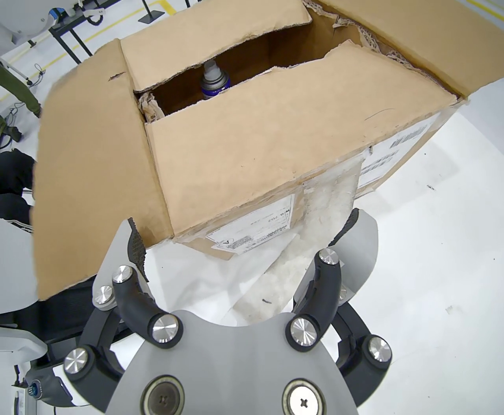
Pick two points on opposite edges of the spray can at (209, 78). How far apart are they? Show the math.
Actual size: about 3.9 cm
Edges: (200, 83), (225, 71)
Apparent size = sqrt((225 - 200)^2 + (83 - 71)^2) = 28 px
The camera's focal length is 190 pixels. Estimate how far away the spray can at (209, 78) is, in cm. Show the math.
Depth = focal length * actual size / apparent size = 190 * 3.9 / 28 = 26.5 cm
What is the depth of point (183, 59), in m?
0.205
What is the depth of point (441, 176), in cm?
24.9
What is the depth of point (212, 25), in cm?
21.6
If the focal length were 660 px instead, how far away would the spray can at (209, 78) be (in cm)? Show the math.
Depth = focal length * actual size / apparent size = 660 * 3.9 / 28 = 91.9 cm
